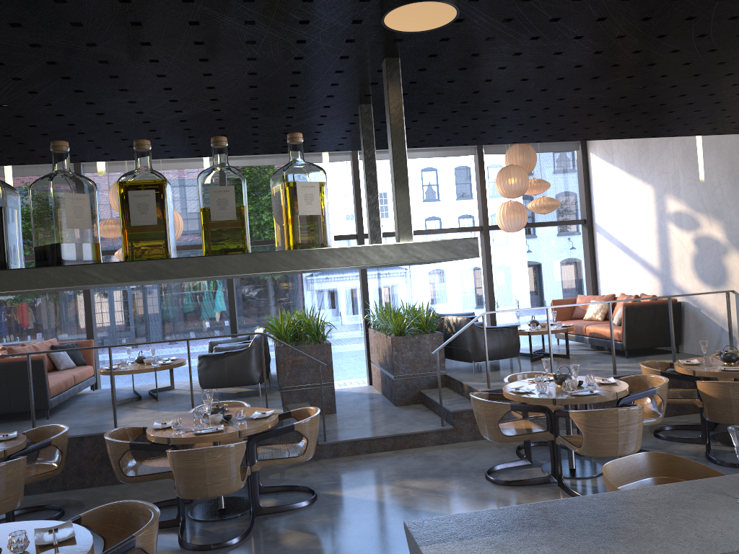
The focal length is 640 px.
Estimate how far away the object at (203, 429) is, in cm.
506.8
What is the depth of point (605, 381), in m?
5.82
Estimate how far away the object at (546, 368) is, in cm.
605.5
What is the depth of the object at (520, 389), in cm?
571.7
